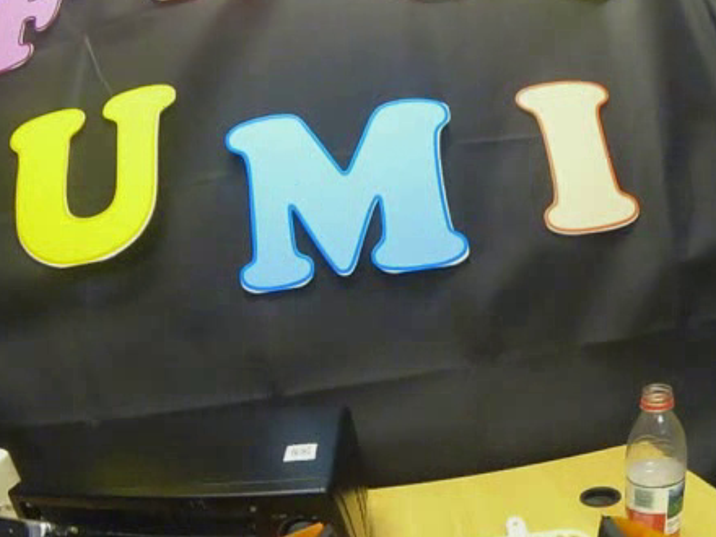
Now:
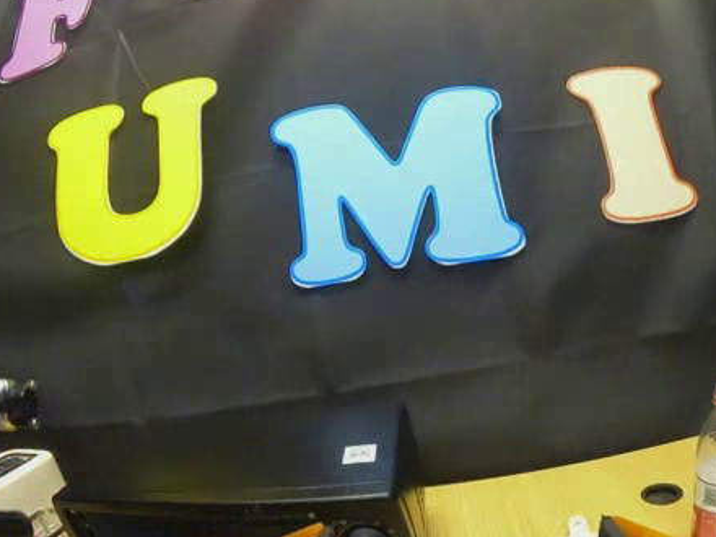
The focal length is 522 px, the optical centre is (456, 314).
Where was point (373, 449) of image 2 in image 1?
[314, 448]
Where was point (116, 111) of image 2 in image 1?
[77, 115]
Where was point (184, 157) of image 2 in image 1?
[141, 162]
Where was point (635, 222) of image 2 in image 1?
[577, 233]
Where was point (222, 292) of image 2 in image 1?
[174, 295]
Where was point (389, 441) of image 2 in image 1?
[330, 441]
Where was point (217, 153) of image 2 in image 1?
[173, 159]
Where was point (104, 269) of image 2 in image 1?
[61, 271]
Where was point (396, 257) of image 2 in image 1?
[343, 265]
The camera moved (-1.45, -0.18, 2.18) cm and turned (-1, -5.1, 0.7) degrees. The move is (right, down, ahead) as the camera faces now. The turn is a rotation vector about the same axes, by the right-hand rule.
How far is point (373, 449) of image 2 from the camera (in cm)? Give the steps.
In image 1: (314, 448)
Lens distortion: too large to triangulate
Depth ~ 44.6 cm
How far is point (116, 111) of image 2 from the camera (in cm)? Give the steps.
In image 1: (77, 115)
Lens distortion: too large to triangulate
Depth ~ 65.4 cm
